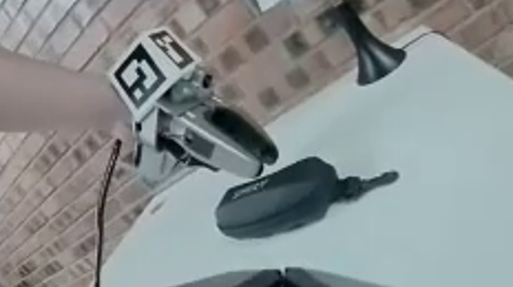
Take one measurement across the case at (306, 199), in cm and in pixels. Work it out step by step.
Physical span ~ 5.8 cm
Opposite edges: (292, 164), (315, 219)
Span in pixels = sqrt((315 - 292)**2 + (219 - 164)**2) = 60 px
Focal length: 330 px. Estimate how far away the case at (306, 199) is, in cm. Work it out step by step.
Distance = focal length * physical span / span in pixels = 330 * 5.8 / 60 = 31.9 cm
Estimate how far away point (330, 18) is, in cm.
64.8
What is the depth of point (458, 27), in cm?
61.1
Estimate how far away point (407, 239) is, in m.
0.23
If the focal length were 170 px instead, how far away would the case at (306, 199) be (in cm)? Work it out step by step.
Distance = focal length * physical span / span in pixels = 170 * 5.8 / 60 = 16.4 cm
